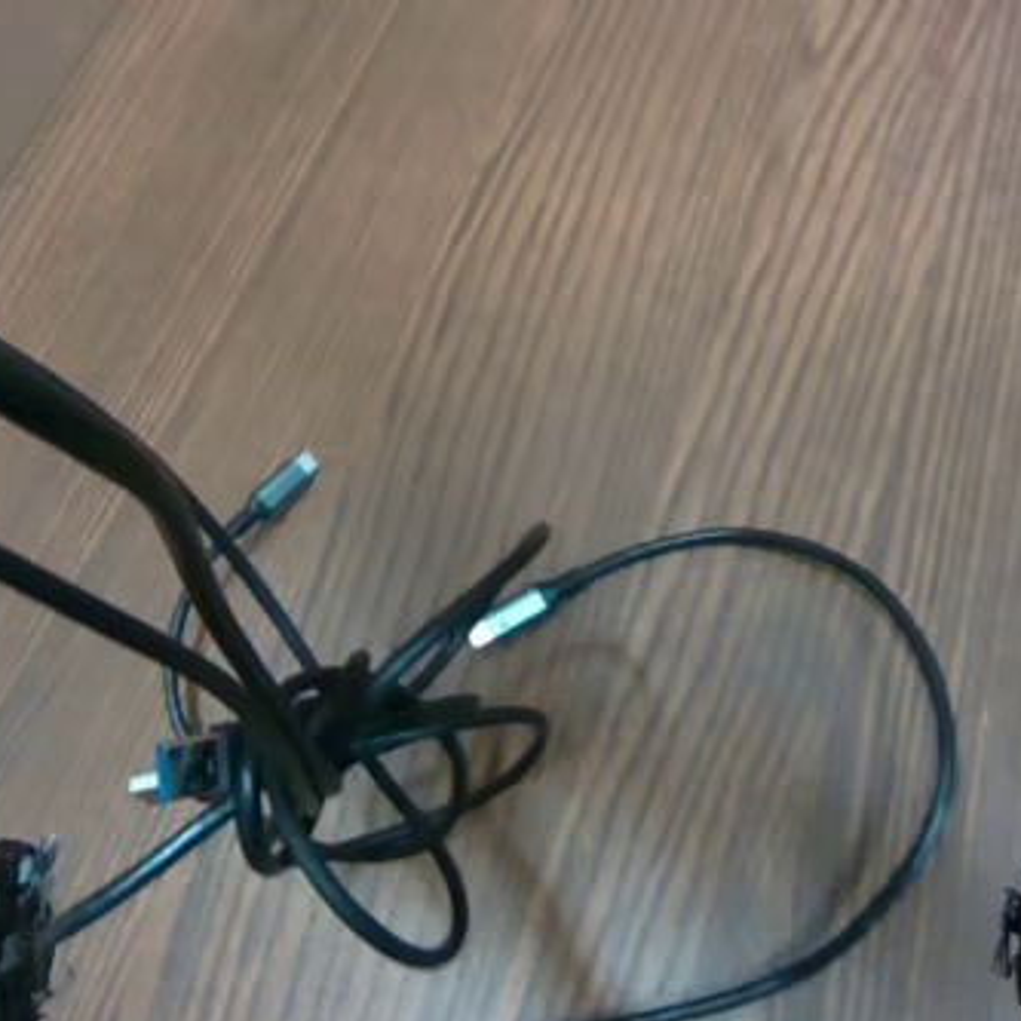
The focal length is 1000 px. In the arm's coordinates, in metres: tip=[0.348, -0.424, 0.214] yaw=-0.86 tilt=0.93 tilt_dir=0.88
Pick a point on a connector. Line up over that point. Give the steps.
Connector: at (528, 602)
Spot straight below the gripper: (705, 994)
Gap right in the picture ≈ -0.051 m
Gap up in the picture ≈ 0.122 m
Picture right, in the arm's axes = (cos(yaw), sin(yaw)) = (cos(-0.86), sin(-0.86)) = (0.652, -0.758)
Picture up, in the arm's axes = (-sin(yaw), cos(yaw)) = (0.758, 0.652)
Move = gap right × picture right + gap up × picture up = -0.051 × (0.652, -0.758) + 0.122 × (0.758, 0.652) = (0.059, 0.118) m
Target = tip + move = (0.348, -0.424) + (0.059, 0.118) = (0.407, -0.306) m
Distance to move = √(0.059² + 0.118²) = 0.132 m
Lined up already (within 0.02 m)? 0.132 ≥ 0.02, so no
